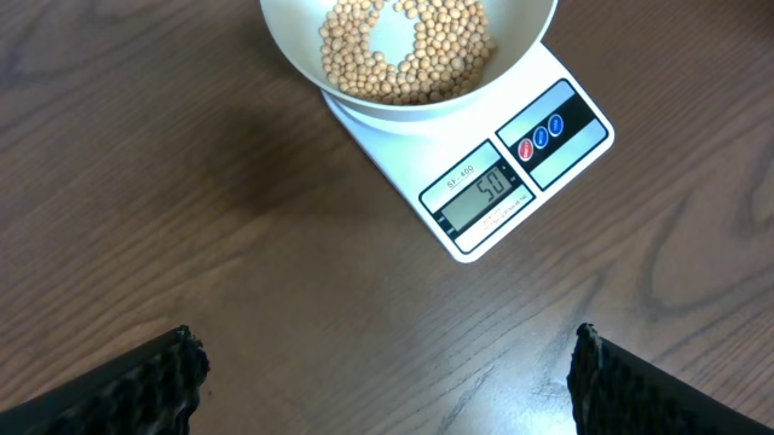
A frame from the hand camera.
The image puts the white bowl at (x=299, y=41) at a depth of 10 in.
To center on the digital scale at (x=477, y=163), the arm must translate right.
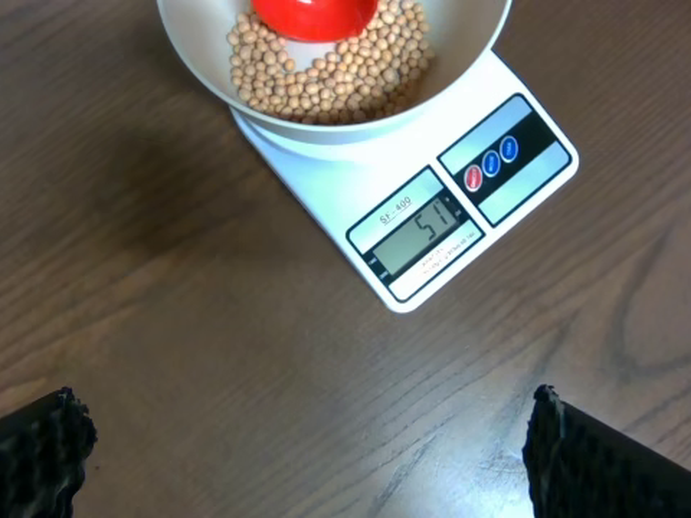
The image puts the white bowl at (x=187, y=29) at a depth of 9 in.
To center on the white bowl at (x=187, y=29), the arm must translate left.
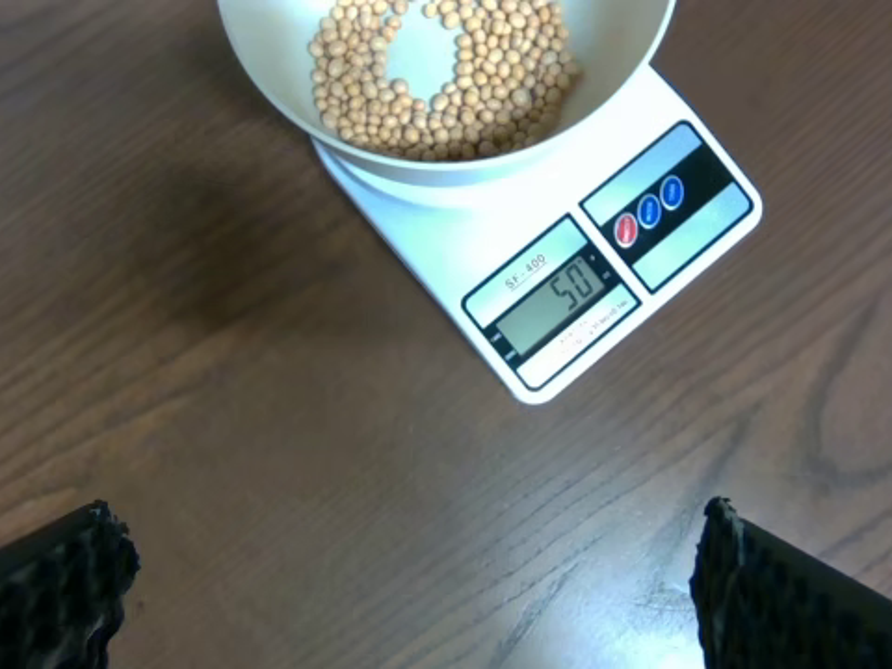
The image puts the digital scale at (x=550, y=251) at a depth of 11 in.
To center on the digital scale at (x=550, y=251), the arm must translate right.
